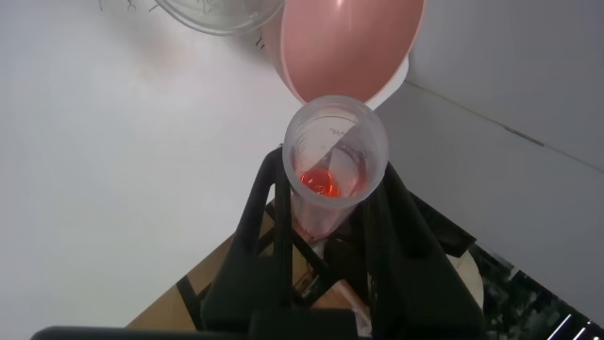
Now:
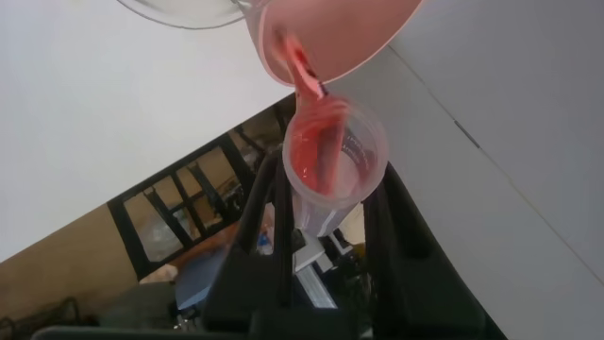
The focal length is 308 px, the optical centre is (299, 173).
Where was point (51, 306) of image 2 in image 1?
out of view
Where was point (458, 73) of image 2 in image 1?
[486, 79]
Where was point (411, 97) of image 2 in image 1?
[452, 124]
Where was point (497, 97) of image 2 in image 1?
[536, 84]
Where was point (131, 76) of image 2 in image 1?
[192, 143]
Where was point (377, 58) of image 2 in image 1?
[407, 101]
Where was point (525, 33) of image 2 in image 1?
[532, 13]
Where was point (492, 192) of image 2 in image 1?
[583, 190]
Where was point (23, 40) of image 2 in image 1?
[115, 121]
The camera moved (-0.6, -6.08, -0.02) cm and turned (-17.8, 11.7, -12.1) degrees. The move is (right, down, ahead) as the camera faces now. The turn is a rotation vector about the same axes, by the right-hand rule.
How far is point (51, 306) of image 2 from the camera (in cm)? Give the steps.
Match in image 1: out of view, so can't triangulate
Depth ≈ 227.0 cm
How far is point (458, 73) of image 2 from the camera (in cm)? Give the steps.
Match in image 1: (486, 79)
Lens distortion: small
Without the rotation = (486, 79) rotated by (17.8, -11.7, 12.1) degrees = (451, 17)
Disparity in y = 17 − 73 = -56 px
Pixels from centre = 17 − 173 = -156 px
Depth = (focal length × move down − pixels from centre × move ahead) ÷ disparity = (308 × (-6.08) − (-156) × (-0.02)) ÷ (-56) = (-1872.64 − 3.12) ÷ (-56) = -1875.76 ÷ (-56) = 33.5 cm
